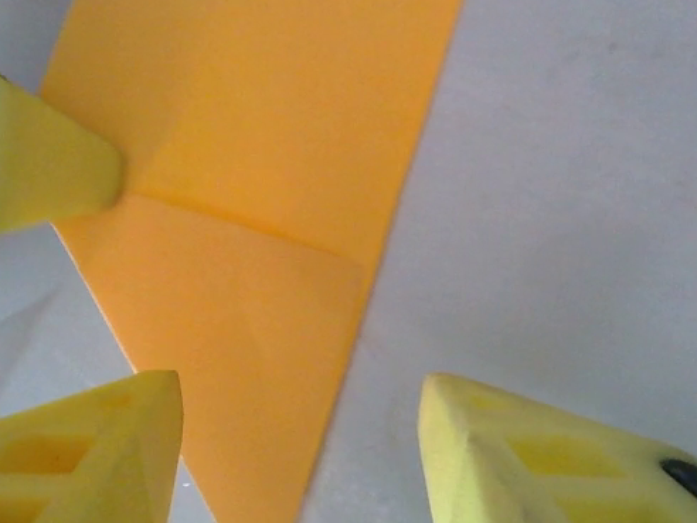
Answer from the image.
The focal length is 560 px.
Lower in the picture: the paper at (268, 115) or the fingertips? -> The fingertips.
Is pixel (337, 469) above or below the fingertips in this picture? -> Below.
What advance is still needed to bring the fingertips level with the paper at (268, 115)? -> 0.086m forward.
